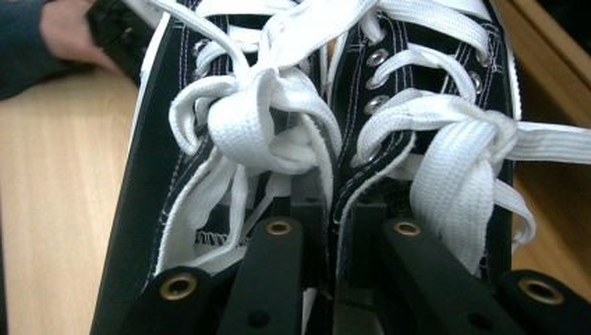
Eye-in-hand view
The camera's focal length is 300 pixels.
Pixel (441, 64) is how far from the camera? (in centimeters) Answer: 12.0 cm.
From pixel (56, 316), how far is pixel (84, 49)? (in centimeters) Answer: 27.3 cm.
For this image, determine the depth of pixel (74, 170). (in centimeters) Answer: 34.7 cm.
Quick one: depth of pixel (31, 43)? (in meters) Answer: 0.333 m.
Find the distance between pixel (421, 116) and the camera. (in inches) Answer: 3.5 in.
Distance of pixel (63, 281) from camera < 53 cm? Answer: Yes.
